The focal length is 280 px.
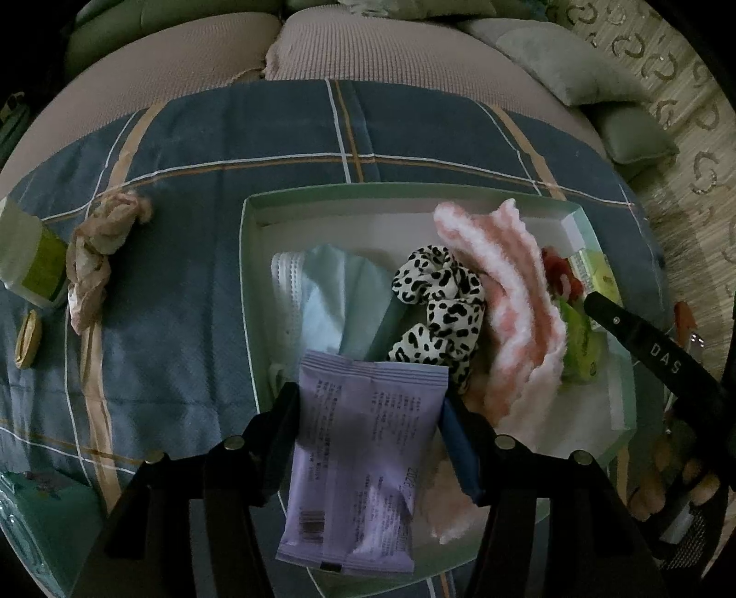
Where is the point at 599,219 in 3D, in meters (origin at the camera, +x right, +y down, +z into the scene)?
(0.290, -0.122, 0.248)

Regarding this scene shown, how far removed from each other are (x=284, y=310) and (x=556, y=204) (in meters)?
0.248

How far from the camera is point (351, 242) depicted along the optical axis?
17.2 centimetres

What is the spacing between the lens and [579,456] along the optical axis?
5.9 centimetres

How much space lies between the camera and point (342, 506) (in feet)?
0.302

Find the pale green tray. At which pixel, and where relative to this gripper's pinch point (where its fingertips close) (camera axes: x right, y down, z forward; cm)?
(249, 258), offset (-6.0, -6.4, 0.2)

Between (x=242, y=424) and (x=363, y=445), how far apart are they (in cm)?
7.7

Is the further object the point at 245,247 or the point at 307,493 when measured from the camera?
the point at 245,247

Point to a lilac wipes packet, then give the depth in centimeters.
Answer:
[364,456], 9.9 centimeters

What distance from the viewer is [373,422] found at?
0.102 metres

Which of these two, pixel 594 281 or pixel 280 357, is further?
pixel 594 281

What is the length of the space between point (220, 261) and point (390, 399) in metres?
0.130

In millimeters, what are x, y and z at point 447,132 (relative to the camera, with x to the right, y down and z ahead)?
(80, -184, 231)

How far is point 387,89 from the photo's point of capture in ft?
0.791

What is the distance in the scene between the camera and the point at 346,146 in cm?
19.7

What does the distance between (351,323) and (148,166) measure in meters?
0.220

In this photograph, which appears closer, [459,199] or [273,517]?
[273,517]

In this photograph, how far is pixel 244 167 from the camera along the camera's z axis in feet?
0.572

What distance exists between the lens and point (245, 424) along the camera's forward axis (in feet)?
0.451
